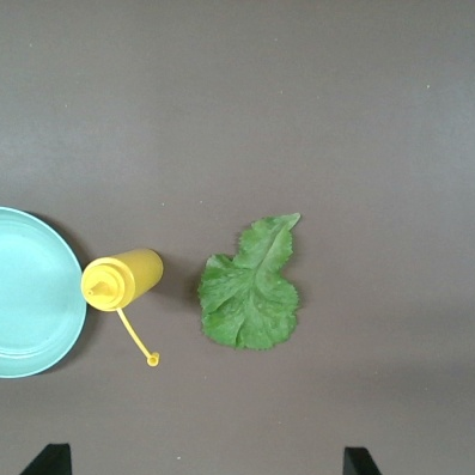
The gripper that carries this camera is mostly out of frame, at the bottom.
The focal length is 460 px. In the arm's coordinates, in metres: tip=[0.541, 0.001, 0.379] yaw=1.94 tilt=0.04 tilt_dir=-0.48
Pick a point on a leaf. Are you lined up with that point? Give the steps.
Leaf: pixel (250, 288)
Spot straight below the gripper: (239, 295)
Offset right in the image ≈ 0.013 m
Offset up in the image ≈ 0.007 m
Image right, in the arm's axes = (cos(yaw), sin(yaw)) = (cos(1.94), sin(1.94)) = (-0.361, 0.933)
Image up, in the arm's axes = (-sin(yaw), cos(yaw)) = (-0.933, -0.361)
Move = offset right × image right + offset up × image up = 0.013 × (-0.361, 0.933) + 0.007 × (-0.933, -0.361) = (-0.011, 0.010) m
New position = tip + move = (0.541, 0.001) + (-0.011, 0.010) = (0.530, 0.011) m
Distance to move = √((-0.011)² + 0.010²) = 0.015 m
Lined up (within 0.02 m)? 0.015 < 0.02, so yes
